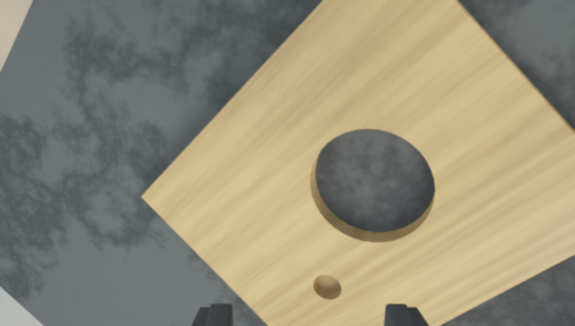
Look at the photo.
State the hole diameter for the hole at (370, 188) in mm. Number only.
53
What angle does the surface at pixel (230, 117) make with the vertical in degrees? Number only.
90
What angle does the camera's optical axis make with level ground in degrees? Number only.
61
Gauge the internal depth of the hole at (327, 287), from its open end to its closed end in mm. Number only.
6
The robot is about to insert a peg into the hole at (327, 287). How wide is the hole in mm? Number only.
14
